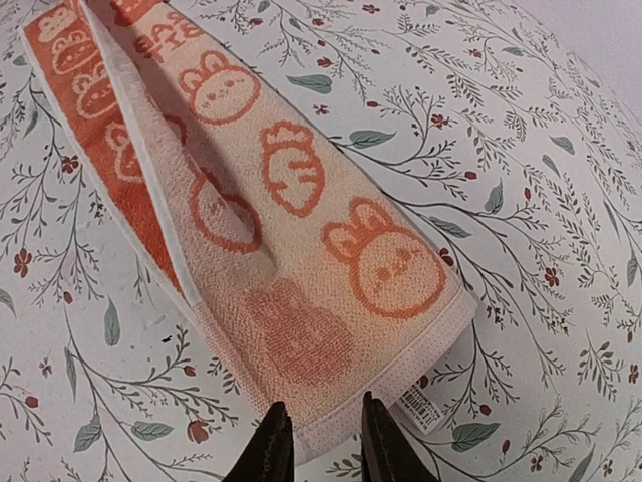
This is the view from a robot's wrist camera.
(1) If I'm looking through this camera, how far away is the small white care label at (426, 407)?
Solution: 16.5 cm
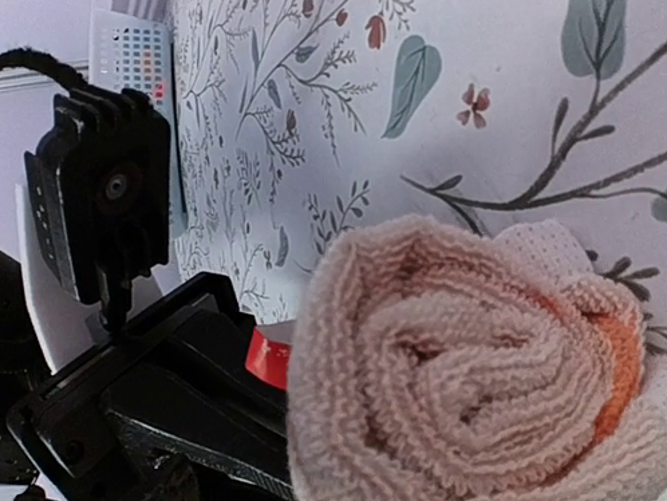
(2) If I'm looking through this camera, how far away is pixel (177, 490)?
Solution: 8.3 cm
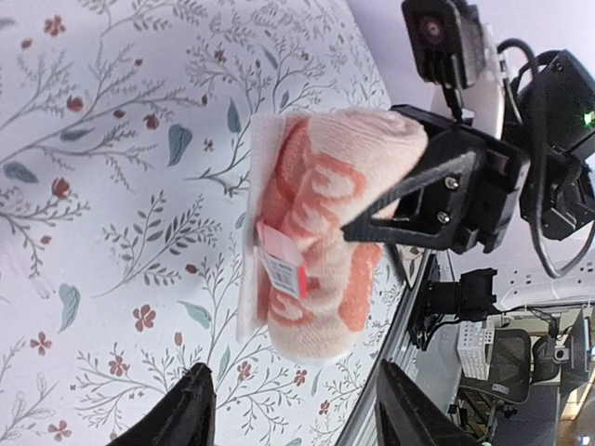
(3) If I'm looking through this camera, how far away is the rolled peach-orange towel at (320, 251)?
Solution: 12.8 cm
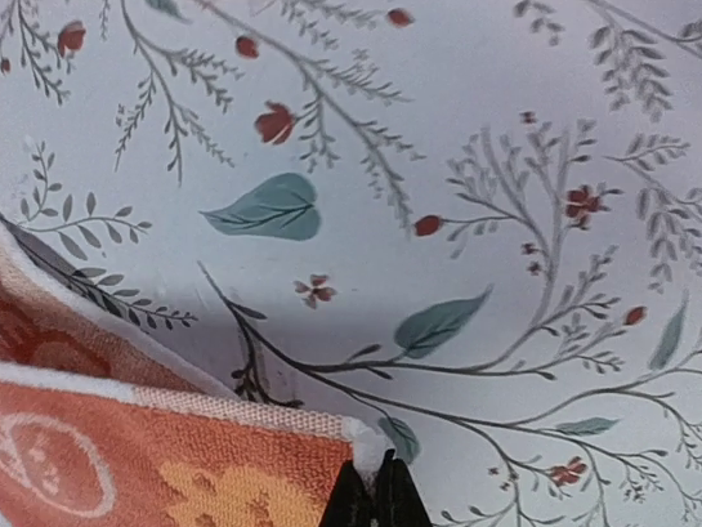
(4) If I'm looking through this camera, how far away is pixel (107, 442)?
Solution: 12.3 cm
